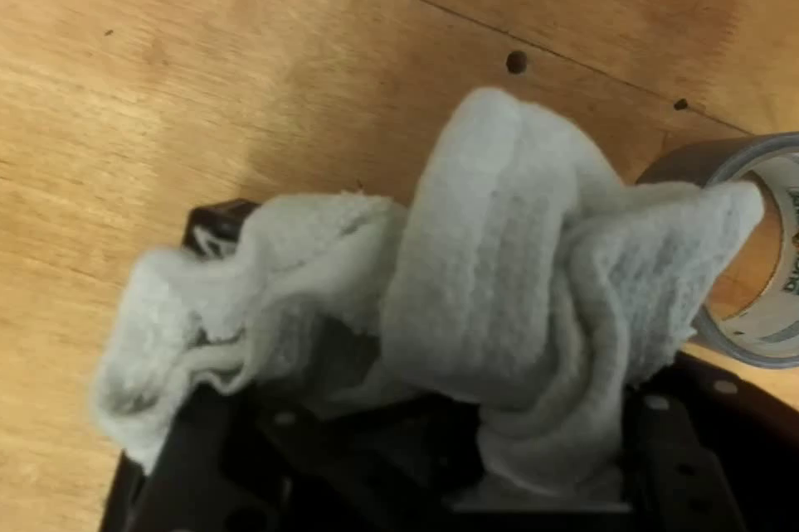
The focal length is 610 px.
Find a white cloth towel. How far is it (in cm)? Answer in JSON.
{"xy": [525, 288], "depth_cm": 11.3}
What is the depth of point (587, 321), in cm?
11.7
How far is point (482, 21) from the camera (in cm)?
25.4
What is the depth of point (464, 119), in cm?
11.9
